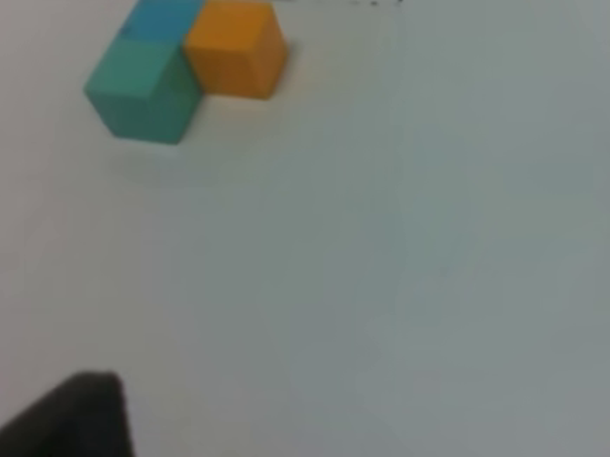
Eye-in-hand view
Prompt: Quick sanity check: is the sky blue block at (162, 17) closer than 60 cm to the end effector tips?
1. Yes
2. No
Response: 1.

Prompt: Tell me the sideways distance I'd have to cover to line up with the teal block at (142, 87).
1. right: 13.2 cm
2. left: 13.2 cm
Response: 2.

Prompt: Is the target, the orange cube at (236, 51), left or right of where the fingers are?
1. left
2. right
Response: 1.

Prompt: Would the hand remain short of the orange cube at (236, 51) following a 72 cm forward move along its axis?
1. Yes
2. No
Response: 2.

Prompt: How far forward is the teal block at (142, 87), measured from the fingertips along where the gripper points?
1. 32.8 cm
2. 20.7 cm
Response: 1.

